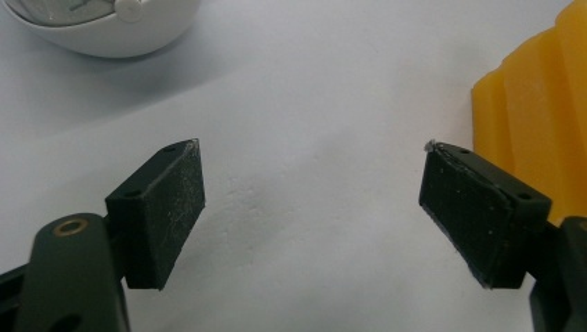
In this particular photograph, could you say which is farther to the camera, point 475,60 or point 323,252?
point 475,60

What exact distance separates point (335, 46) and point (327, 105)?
46 millimetres

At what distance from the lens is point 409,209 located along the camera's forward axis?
15.1 centimetres

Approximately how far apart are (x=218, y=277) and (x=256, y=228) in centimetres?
2.6

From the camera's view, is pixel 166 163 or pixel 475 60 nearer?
pixel 166 163

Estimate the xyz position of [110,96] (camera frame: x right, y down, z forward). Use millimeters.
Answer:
(-90, -34, 146)

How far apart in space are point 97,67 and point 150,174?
0.108 m

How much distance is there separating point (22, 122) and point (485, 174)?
183 millimetres

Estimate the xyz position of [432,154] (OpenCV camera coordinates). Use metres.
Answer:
(0.045, -0.004, 0.096)

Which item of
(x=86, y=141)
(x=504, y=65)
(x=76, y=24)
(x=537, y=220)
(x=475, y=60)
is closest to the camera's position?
(x=537, y=220)

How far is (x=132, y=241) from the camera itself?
7.2 centimetres

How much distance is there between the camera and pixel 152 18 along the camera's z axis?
0.403ft

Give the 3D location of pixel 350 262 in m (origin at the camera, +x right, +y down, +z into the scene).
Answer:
(0.027, 0.044, 0.136)

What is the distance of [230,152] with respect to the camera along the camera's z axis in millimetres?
146

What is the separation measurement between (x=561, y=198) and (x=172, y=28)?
17.9 centimetres

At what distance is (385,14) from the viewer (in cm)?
20.7

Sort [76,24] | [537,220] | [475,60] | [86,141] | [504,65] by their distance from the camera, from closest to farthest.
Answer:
[537,220], [76,24], [86,141], [504,65], [475,60]

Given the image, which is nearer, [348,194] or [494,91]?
[348,194]

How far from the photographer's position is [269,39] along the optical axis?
180 millimetres

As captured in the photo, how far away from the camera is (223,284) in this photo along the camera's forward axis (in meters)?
0.123

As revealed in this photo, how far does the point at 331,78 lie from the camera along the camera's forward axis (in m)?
0.176

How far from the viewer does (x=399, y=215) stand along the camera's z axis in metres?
0.149
